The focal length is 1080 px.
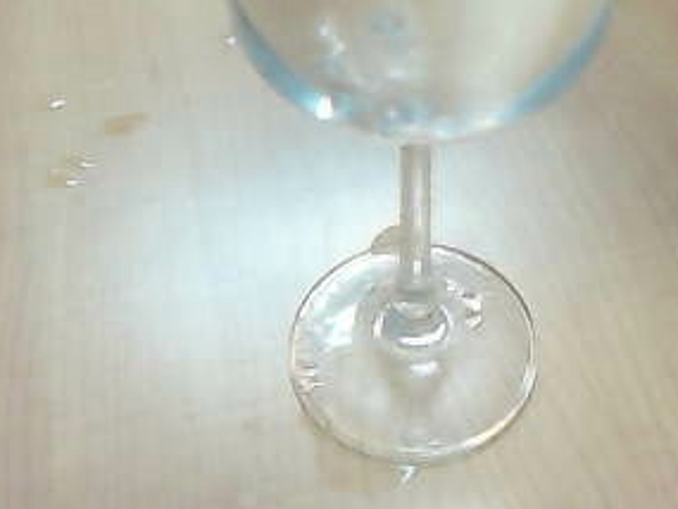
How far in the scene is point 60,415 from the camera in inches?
12.58

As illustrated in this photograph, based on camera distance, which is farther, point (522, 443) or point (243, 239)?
point (243, 239)

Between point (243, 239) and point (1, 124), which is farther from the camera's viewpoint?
point (1, 124)

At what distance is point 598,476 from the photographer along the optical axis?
0.30m

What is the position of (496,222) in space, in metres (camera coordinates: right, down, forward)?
(0.051, -0.010, 0.351)

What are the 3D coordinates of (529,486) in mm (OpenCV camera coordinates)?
(52, 63, 299)

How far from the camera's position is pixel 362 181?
36.4cm

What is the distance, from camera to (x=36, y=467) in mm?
311

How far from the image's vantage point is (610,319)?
0.33m

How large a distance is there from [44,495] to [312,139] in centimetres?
14.2

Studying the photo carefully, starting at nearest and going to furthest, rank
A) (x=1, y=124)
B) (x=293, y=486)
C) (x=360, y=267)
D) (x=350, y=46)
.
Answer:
(x=350, y=46) < (x=293, y=486) < (x=360, y=267) < (x=1, y=124)

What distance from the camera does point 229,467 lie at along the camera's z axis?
1.008ft

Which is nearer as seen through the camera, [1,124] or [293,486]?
[293,486]

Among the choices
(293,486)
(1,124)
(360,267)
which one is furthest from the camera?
(1,124)

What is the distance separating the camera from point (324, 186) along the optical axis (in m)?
0.36

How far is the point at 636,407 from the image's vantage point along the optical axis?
0.31 m

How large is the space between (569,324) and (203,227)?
12.1 cm

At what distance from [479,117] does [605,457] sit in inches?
5.83

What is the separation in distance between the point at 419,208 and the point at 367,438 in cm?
7.5

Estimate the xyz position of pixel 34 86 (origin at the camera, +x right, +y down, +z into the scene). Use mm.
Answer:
(-108, -60, 395)

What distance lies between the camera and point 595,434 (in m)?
0.31

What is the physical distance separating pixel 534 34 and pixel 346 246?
176 millimetres

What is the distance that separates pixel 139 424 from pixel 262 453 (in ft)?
0.12
